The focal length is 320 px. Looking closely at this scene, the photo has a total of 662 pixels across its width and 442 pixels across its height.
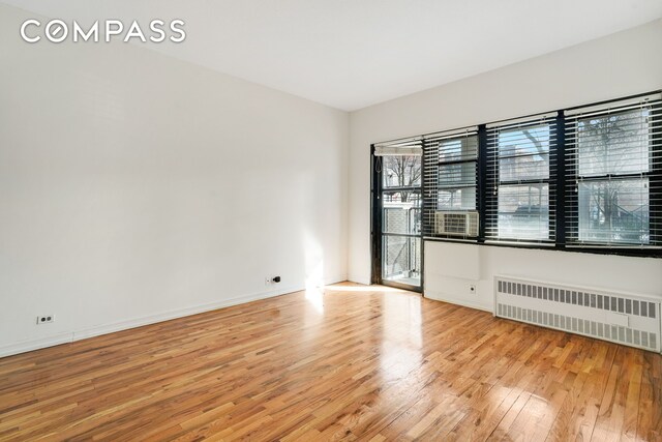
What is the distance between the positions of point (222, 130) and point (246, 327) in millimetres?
2407

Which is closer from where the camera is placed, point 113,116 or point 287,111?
point 113,116

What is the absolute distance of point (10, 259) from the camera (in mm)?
2758

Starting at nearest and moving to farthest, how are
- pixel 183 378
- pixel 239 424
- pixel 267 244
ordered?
pixel 239 424, pixel 183 378, pixel 267 244

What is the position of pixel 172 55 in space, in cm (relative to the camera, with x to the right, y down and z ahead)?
(-178, -185, 360)

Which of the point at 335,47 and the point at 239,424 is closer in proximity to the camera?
the point at 239,424

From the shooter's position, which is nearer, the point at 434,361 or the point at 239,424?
the point at 239,424

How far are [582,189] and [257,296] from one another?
405cm

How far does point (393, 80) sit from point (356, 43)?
1.09 meters

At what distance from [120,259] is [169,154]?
4.05ft

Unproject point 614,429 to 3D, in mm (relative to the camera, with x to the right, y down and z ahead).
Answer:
(1622, 1188, 1837)

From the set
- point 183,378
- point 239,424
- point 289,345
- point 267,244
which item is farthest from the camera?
point 267,244

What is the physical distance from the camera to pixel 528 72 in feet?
12.0

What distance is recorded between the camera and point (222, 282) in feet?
13.5

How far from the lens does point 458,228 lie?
14.0ft

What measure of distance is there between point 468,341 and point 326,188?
3140 millimetres

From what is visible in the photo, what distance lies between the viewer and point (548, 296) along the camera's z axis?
11.2 feet

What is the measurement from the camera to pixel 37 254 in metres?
2.88

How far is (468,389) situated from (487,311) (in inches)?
79.0

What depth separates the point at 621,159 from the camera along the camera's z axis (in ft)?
10.2

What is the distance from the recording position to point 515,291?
3648 mm

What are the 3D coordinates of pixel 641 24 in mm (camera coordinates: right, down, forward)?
(2877, -1819, 2977)

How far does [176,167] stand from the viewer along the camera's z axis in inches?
145
